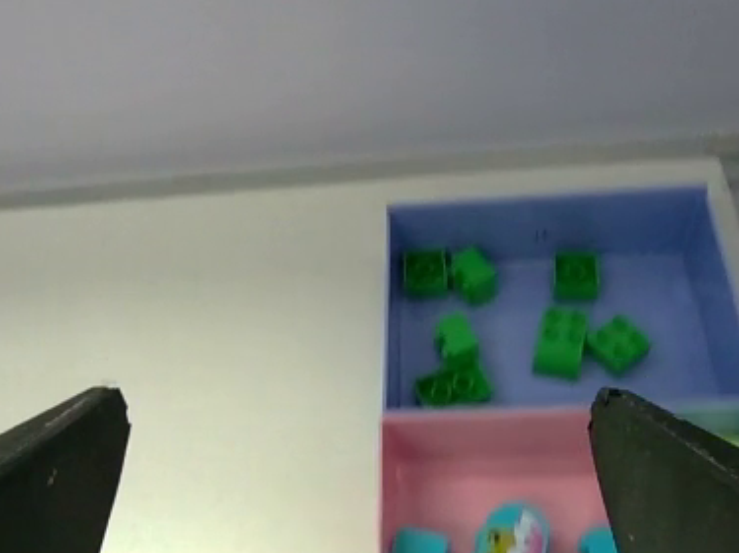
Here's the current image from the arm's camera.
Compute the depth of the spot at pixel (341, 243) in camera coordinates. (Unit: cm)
64.4 cm

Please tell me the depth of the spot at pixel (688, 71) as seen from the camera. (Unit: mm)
633 mm

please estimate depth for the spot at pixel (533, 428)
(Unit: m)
0.473 m

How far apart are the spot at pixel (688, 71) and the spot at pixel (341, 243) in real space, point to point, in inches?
12.3 in

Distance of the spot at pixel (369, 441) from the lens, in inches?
21.1 in

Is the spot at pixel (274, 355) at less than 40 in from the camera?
yep

